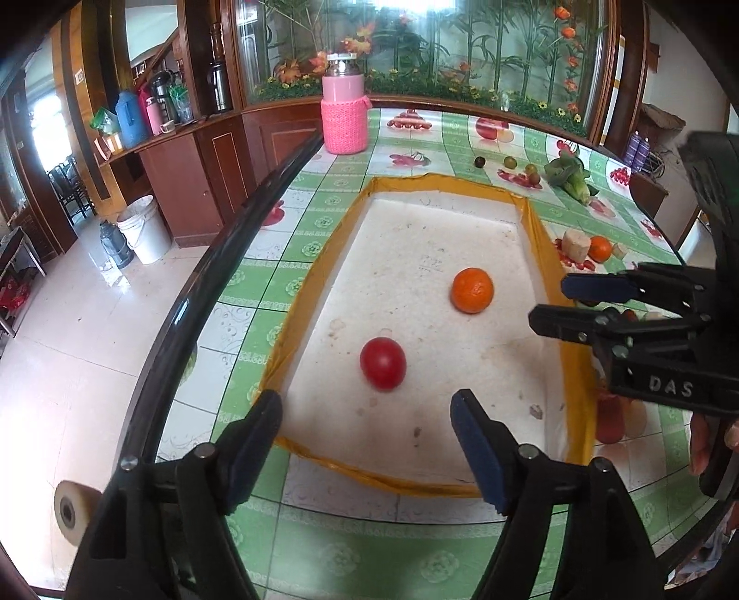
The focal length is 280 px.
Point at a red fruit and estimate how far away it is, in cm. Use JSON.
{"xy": [383, 357], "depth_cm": 16.7}
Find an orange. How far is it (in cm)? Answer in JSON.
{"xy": [473, 290], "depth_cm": 20.1}
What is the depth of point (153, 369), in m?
0.180
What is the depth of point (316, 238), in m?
0.283
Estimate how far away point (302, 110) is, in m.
1.004
